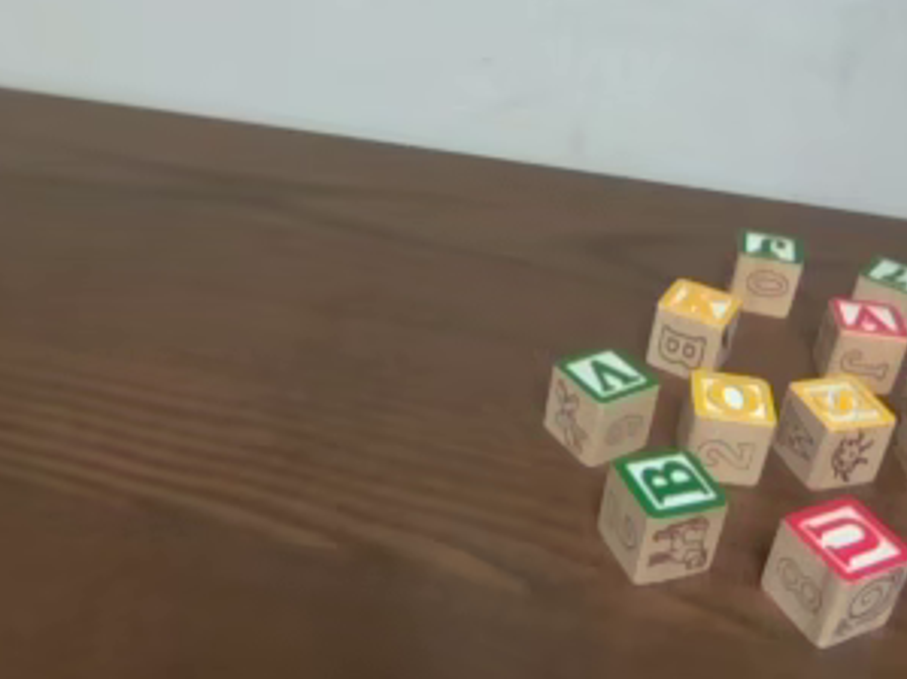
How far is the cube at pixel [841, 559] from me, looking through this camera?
0.300 meters
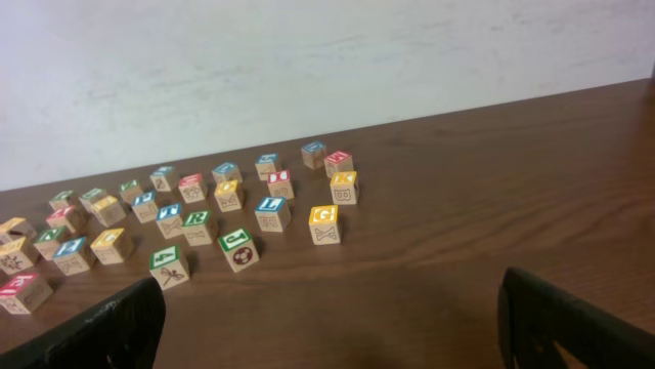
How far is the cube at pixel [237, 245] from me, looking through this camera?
0.341 meters
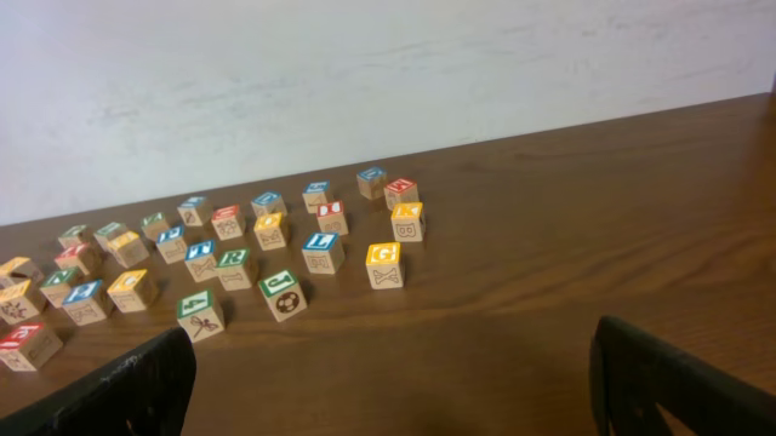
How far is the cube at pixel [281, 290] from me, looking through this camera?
0.341 meters
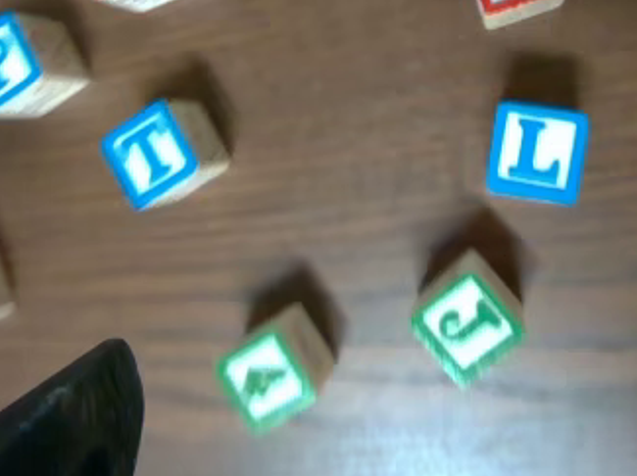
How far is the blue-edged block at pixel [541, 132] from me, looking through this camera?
0.210 meters
